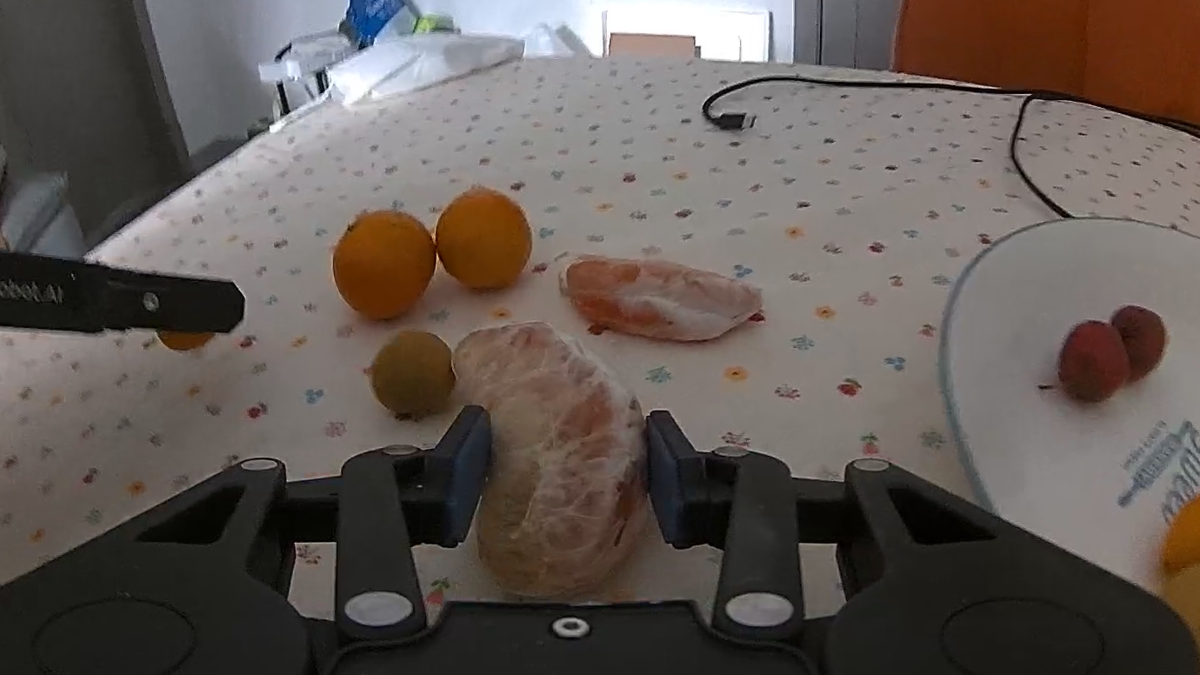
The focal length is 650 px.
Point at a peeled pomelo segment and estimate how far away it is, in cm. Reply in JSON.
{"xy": [641, 298], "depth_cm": 21.3}
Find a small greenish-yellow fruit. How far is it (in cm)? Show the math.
Pixel: (414, 381)
Endpoints: (412, 330), (412, 417)
Span in pixels = 417 − 330 = 87 px
Physical span ≈ 2.6 cm
Distance = focal length × physical span / span in pixels = 650 × 2.6 / 87 = 19.4 cm
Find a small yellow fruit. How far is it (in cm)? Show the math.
Pixel: (482, 231)
Endpoints: (458, 280), (509, 198)
Span in pixels = √((509 − 458)² + (280 − 198)²) = 97 px
Physical span ≈ 3.7 cm
Distance = focal length × physical span / span in pixels = 650 × 3.7 / 97 = 24.8 cm
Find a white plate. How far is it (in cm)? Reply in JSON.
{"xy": [1052, 463], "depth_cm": 14.0}
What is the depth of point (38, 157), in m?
1.794
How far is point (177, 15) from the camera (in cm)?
216.6
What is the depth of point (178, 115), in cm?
237.1
